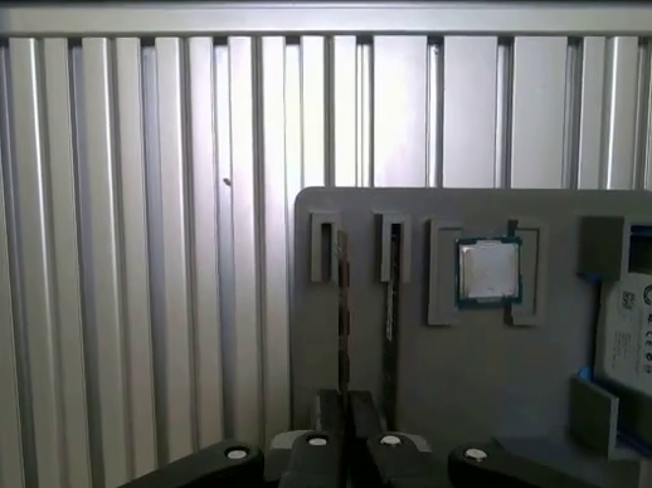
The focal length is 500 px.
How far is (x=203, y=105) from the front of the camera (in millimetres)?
275

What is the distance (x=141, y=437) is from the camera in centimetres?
28.1

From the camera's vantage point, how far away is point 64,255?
0.897 feet

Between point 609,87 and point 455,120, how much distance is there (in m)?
0.09

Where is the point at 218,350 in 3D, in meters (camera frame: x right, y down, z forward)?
(-0.062, 0.061, 0.281)

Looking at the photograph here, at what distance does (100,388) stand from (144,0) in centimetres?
21.8

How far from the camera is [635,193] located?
28.2 cm

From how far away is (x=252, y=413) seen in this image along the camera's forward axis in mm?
284

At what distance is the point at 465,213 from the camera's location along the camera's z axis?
0.28 meters

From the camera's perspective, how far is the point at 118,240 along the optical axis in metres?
0.28

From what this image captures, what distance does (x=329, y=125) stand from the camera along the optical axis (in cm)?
27.9

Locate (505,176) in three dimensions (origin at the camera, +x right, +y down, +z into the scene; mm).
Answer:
(101, -38, 285)

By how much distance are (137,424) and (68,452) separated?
4.5cm

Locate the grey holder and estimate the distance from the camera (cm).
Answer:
[470, 376], 28.1 cm
